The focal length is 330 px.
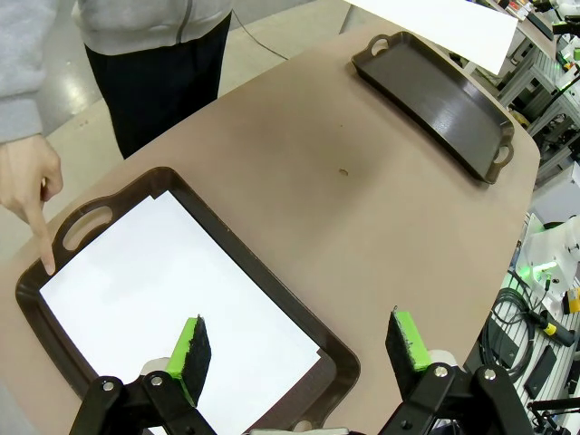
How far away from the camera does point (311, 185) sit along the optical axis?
497 mm

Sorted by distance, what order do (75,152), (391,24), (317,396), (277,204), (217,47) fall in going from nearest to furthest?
(317,396), (277,204), (217,47), (391,24), (75,152)

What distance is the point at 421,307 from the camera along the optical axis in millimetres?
456

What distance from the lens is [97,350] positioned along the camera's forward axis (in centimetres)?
33.4

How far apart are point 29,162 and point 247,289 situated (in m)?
0.307

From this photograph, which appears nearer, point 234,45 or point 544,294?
point 544,294

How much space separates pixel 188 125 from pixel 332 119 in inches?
9.81

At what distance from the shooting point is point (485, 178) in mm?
567

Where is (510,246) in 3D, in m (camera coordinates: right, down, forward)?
(0.449, 0.061, 0.549)

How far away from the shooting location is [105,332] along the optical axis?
13.63 inches

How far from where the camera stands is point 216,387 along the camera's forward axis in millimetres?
352

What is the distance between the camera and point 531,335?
2.079 feet

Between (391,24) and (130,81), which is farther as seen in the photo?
(391,24)

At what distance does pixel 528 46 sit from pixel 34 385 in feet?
14.706

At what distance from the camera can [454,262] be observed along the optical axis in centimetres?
50.2

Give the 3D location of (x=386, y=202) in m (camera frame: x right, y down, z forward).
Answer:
(0.161, -0.023, 0.517)

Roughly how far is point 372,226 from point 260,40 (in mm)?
1950

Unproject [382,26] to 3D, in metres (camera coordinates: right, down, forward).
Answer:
(0.259, -0.516, 0.760)

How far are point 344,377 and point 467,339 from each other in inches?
9.10

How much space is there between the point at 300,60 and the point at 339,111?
0.149 meters

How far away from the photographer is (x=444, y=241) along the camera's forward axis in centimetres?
51.4

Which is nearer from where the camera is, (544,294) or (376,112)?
(376,112)

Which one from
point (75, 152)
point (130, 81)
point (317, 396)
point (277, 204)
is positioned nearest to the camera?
point (317, 396)
